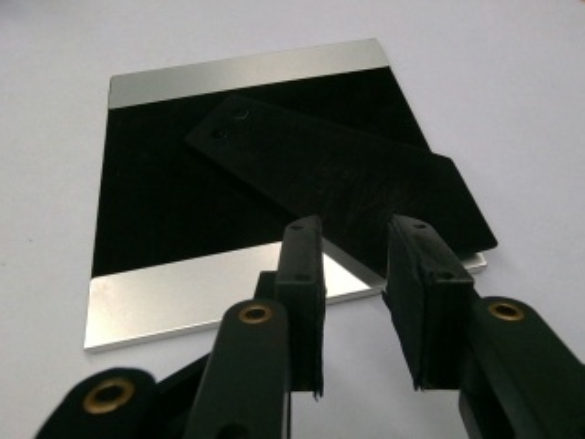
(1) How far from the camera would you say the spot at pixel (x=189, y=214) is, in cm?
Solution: 18.4 centimetres
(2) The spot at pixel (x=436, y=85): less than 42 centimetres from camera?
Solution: yes
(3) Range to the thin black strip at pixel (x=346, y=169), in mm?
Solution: 184 millimetres
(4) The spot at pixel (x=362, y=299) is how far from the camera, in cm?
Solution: 16.4 centimetres
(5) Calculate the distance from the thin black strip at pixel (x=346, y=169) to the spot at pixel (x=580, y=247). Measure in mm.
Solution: 112 millimetres
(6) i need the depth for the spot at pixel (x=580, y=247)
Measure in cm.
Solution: 17.0 centimetres
